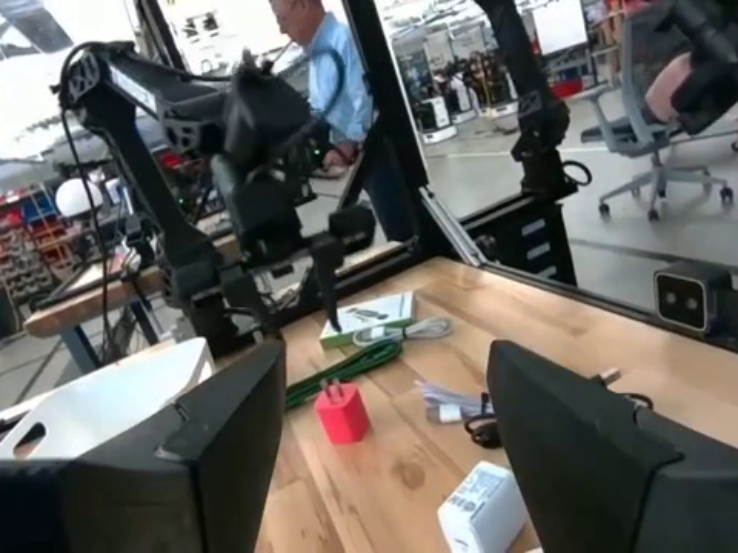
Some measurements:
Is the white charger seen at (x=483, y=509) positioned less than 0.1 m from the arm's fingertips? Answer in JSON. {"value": false}
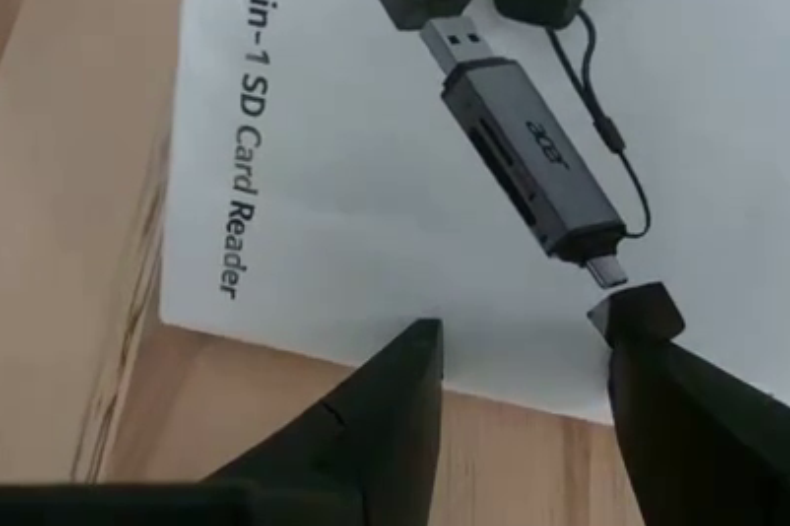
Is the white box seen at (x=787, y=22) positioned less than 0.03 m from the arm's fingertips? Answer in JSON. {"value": false}
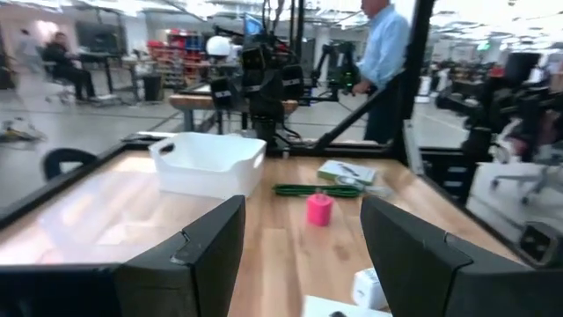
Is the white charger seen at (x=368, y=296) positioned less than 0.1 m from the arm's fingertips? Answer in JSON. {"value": false}
